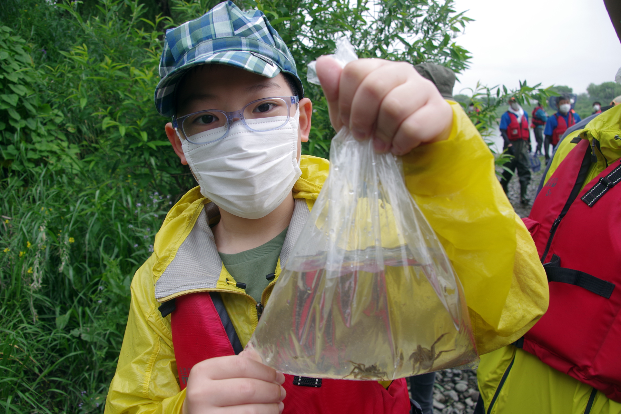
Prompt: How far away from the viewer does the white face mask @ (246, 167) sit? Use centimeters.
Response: The camera is 40.5 cm from the white face mask @ (246, 167).

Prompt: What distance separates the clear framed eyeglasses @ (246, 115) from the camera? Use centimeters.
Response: The camera is 40.9 cm from the clear framed eyeglasses @ (246, 115).

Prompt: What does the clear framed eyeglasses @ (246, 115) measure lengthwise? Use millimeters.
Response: 133 mm.

